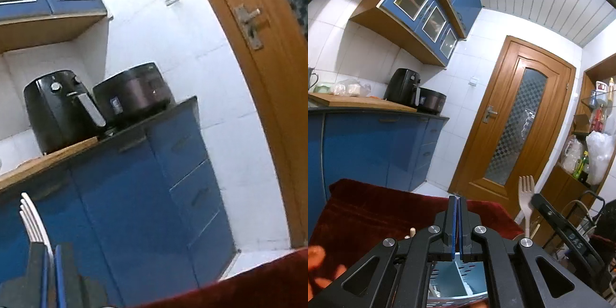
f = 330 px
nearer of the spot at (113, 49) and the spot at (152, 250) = the spot at (152, 250)
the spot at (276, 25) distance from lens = 117.2 cm
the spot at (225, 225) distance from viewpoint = 153.7 cm
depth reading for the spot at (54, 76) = 114.9 cm
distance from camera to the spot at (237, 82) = 134.5 cm
